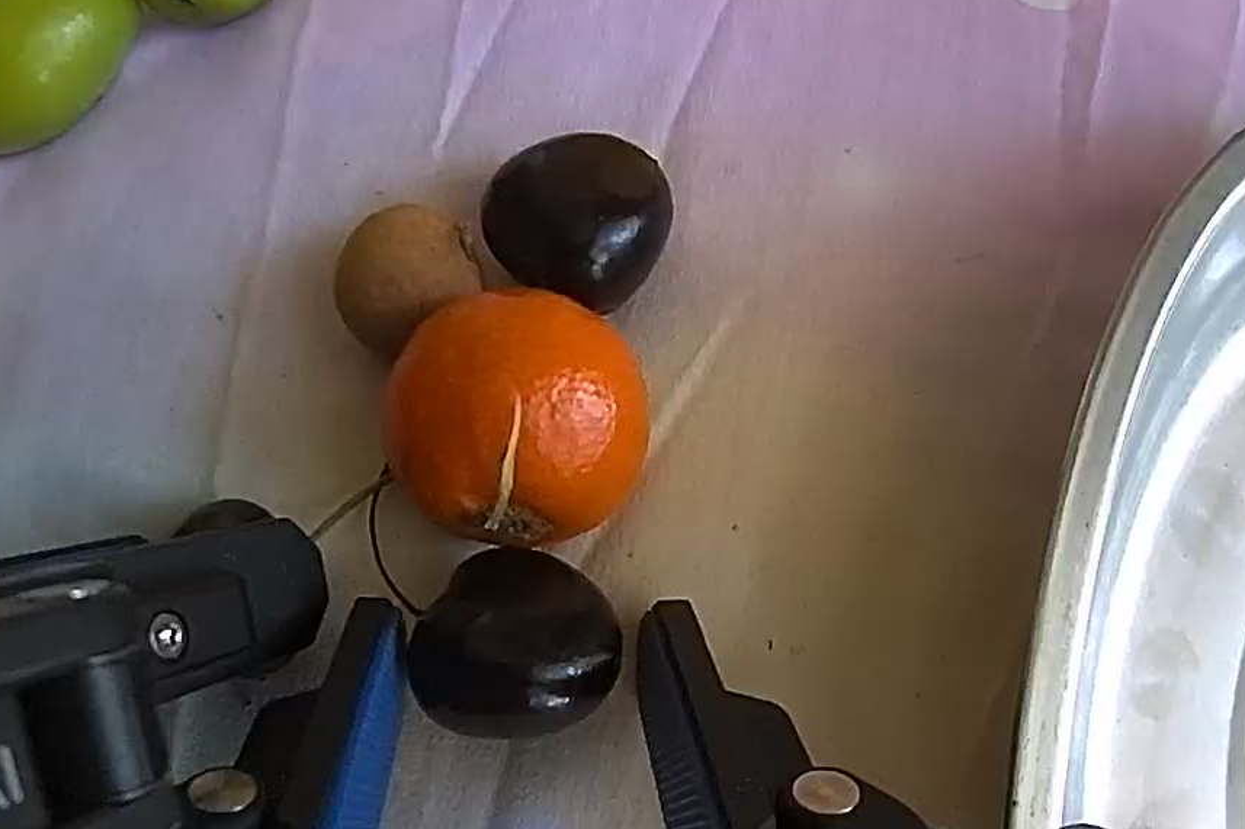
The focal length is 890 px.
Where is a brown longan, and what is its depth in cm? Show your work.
Location: (406, 279)
Opposite edges: (338, 314), (464, 232)
Size in the image = sqrt((464 - 338)^2 + (314 - 232)^2) = 150 px
Actual size: about 2.4 cm
Distance = focal length * actual size / size in the image = 890 * 2.4 / 150 = 14.2 cm
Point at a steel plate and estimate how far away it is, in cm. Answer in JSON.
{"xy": [1149, 381], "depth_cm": 10.3}
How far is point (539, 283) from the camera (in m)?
0.139
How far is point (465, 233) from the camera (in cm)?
14.3
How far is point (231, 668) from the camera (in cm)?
10.3
